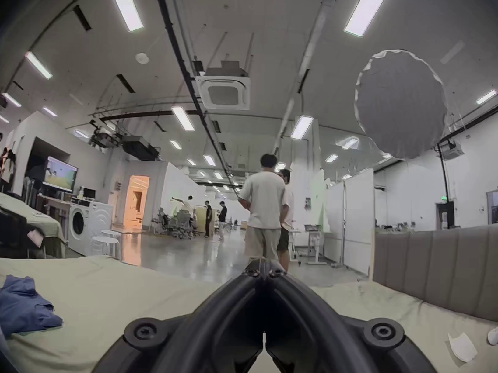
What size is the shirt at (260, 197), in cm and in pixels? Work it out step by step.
Real size ≈ 68.6 cm
Edges: (257, 227), (264, 171)
Size in the image = sqrt((264 - 257)^2 + (227 - 171)^2) = 56 px
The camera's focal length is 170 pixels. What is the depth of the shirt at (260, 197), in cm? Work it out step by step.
Depth = focal length * real size / size in the image = 170 * 68.6 / 56 = 208.2 cm
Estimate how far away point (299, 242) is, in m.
4.935
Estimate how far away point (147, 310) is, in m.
0.443
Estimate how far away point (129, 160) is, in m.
6.072
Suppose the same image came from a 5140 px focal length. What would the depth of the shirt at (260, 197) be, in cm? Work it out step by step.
Depth = focal length * real size / size in the image = 5140 * 68.6 / 56 = 6296.5 cm
